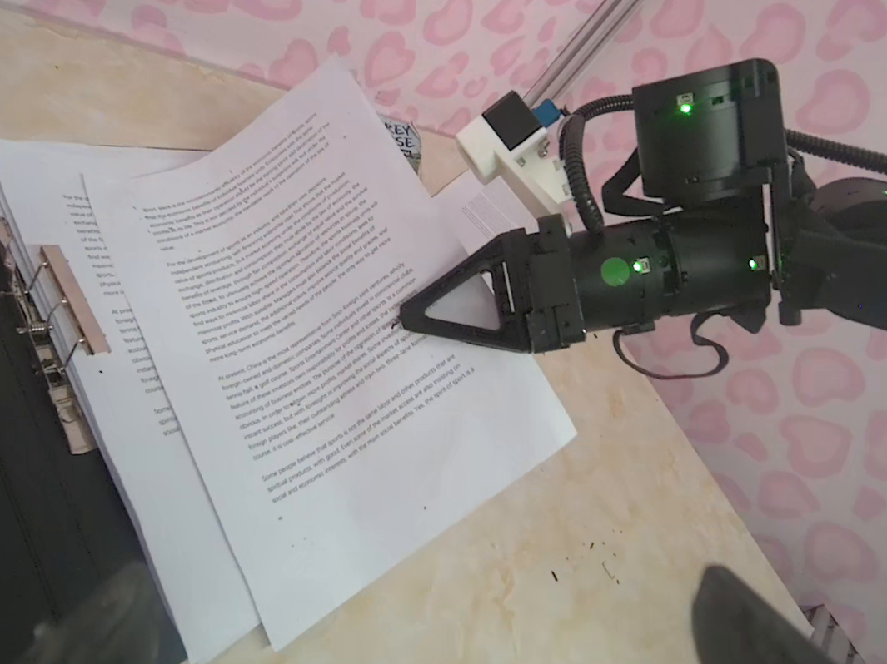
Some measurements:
1. Is the metal spine clip near column 64, row 306 to your left, gripper-wise? True or false?
true
2. how far till the fingertips are even with the metal spine clip near column 64, row 306
~19.9 cm
